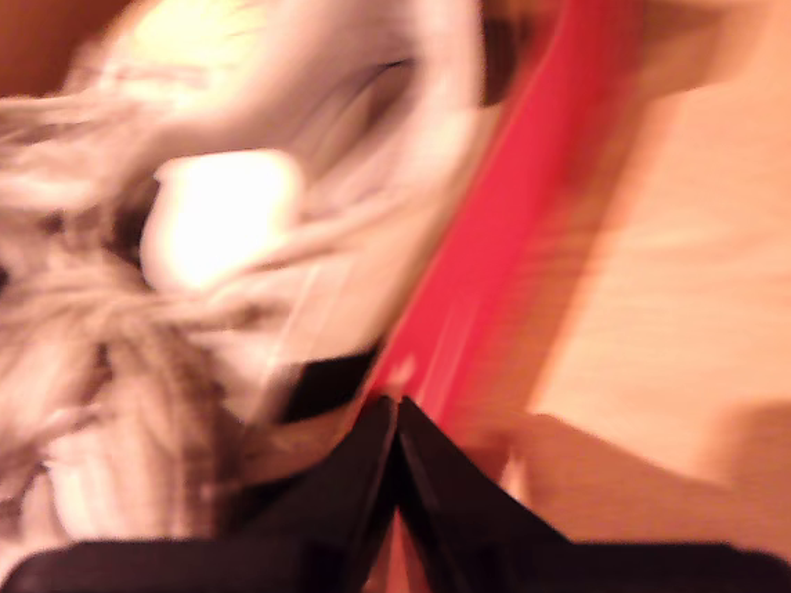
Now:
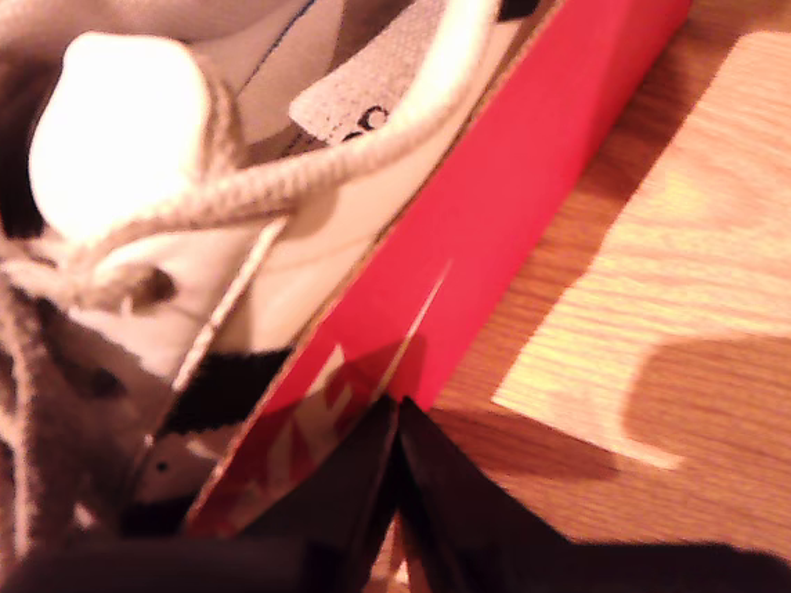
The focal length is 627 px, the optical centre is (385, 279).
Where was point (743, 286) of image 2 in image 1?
[625, 266]
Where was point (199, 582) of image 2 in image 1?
on the gripper
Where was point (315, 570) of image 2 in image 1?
on the gripper
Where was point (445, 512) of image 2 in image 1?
on the gripper
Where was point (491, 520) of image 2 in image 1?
on the gripper
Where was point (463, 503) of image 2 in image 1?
on the gripper
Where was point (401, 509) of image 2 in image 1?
on the gripper
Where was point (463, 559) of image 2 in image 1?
on the gripper
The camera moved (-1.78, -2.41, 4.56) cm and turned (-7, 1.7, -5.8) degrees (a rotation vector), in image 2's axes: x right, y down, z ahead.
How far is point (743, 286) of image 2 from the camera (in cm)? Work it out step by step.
Match in image 1: (625, 266)
Lens distortion: small
With the camera's turn undone = (625, 266) rotated by (7, -1.7, 5.8) degrees = (610, 213)
Disparity in x = 610 - 743 = -133 px
Pixels from centre = 610 - 385 = 225 px
Depth = (focal length * move right - pixels from centre * move ahead) / disparity = (627 * (-1.78) - 225 * 4.56) / (-133) = (-1116.06 - 1026) / (-133) = -2142.06 / (-133) = 16.1 cm
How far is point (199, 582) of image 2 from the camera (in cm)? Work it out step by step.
Match in image 1: it moves with the camera, so can't triangulate
Depth: about 5.4 cm
